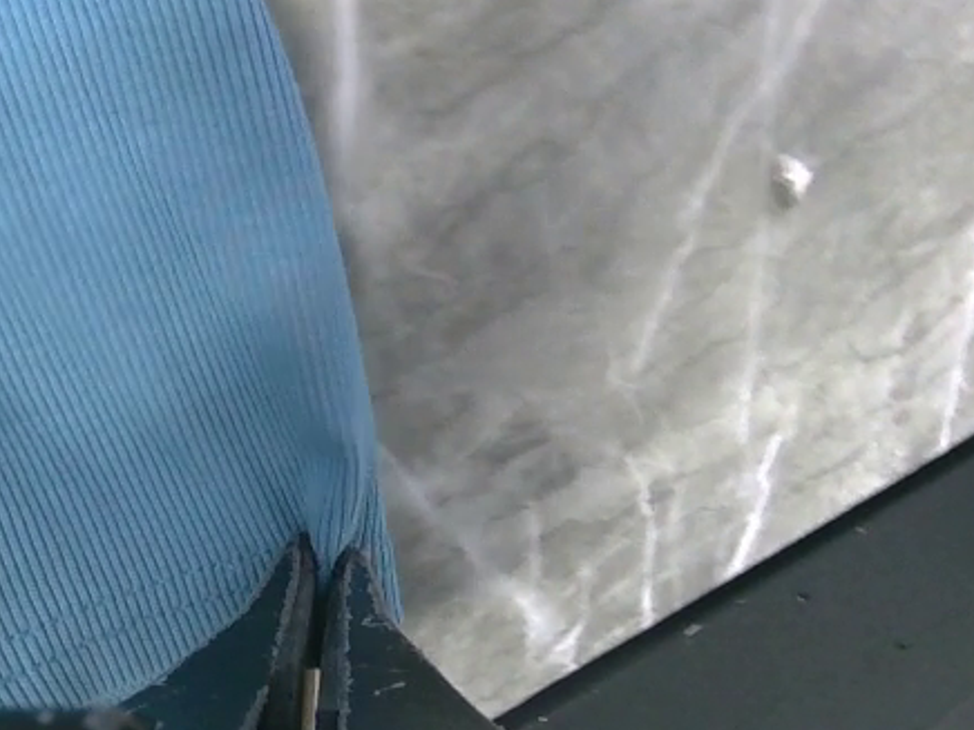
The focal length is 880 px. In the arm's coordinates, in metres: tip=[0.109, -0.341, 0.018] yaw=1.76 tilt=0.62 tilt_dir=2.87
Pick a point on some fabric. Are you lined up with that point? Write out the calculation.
Fabric: at (14, 396)
Going straight down, the gripper lands at: (320, 550)
Offset right in the image ≈ -0.047 m
Offset up in the image ≈ 0.031 m
Image right, in the arm's axes = (cos(yaw), sin(yaw)) = (cos(1.76), sin(1.76)) = (-0.188, 0.982)
Image up, in the arm's axes = (-sin(yaw), cos(yaw)) = (-0.982, -0.188)
Move = offset right × image right + offset up × image up = -0.047 × (-0.188, 0.982) + 0.031 × (-0.982, -0.188) = (-0.022, -0.052) m
Target = tip + move = (0.109, -0.341) + (-0.022, -0.052) = (0.087, -0.393) m
Length of the move = √((-0.022)² + (-0.052)²) = 0.056 m
Lined up (within 0.02 m)? 0.056 ≥ 0.02, so no
